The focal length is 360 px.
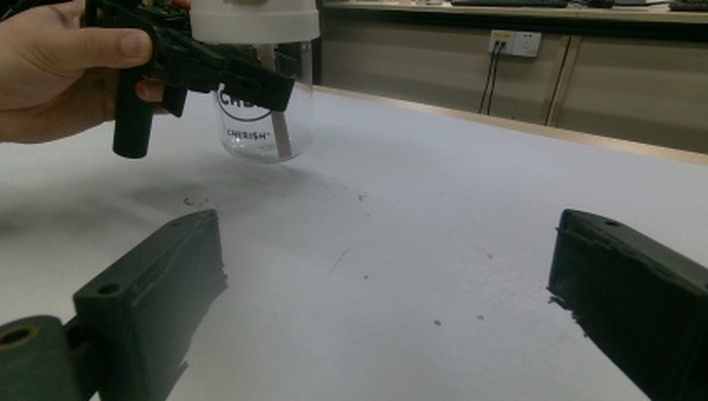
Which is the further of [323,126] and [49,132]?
[323,126]

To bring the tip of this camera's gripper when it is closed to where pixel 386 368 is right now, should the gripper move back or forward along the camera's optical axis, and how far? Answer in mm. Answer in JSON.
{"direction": "forward", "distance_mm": 42}

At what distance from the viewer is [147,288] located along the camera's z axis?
6.3cm

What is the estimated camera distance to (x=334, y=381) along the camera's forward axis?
0.489 ft

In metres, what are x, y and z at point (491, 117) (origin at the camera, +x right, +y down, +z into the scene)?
(0.196, -0.118, 0.510)

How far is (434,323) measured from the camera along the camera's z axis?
176mm

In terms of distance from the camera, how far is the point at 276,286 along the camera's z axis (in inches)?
7.74

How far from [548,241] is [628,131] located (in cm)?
138.0

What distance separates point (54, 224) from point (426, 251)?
250mm

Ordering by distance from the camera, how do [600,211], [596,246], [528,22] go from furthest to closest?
[528,22]
[600,211]
[596,246]

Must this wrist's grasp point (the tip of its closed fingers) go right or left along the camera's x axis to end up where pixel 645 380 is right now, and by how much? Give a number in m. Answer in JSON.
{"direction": "right", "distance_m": 0.046}

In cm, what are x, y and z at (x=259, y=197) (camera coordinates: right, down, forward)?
(-7.1, -0.3, 27.6)

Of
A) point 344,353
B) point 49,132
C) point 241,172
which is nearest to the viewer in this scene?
point 344,353

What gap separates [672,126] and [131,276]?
5.320 ft

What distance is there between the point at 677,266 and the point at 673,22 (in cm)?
116.6

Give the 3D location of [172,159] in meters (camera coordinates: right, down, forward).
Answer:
(-0.167, -0.039, 0.335)

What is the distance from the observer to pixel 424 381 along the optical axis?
149 mm

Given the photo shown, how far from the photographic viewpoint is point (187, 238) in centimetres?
7.7

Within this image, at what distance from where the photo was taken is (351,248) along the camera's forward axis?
0.225 metres

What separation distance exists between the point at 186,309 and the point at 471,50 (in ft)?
5.080

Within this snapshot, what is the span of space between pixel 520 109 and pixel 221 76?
1.450m

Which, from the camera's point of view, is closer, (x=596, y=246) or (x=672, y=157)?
(x=596, y=246)

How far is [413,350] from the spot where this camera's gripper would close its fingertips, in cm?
8.0

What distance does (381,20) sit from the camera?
3.809 feet

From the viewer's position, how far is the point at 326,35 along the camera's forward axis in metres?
1.661

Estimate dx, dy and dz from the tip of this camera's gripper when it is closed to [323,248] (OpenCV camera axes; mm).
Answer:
(-27, 21, 113)

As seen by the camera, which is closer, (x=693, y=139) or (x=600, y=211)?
(x=600, y=211)
